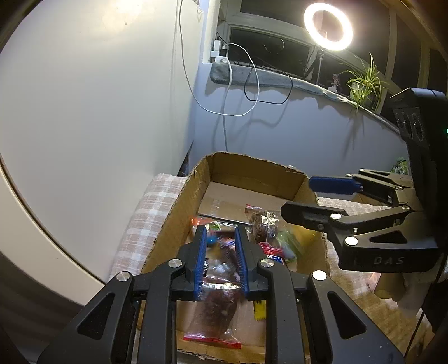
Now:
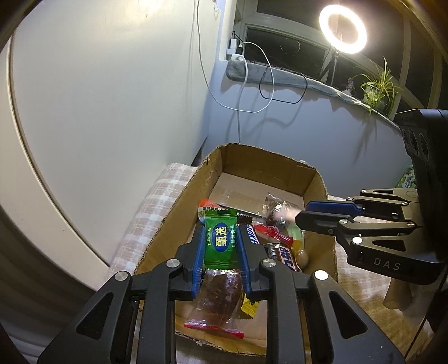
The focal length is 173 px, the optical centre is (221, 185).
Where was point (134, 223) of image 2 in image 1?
[125, 240]
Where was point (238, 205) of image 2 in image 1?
[228, 215]
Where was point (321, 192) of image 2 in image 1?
[311, 197]
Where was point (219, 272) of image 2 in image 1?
[214, 286]
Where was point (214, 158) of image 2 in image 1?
[201, 169]
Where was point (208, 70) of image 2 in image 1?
[191, 74]
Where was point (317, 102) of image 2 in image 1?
[303, 101]
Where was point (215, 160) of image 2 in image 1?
[203, 170]
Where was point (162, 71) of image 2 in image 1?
[144, 80]
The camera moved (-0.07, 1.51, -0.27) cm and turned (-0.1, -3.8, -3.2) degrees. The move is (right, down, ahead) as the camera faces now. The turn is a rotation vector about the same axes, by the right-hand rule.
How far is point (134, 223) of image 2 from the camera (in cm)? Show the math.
Same point in image 1: (125, 240)
Lens distortion: too large to triangulate
Estimated depth ~ 22.0 cm
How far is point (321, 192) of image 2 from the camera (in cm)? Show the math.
Same point in image 1: (311, 197)
Lens distortion: too large to triangulate
Estimated depth ~ 22.0 cm
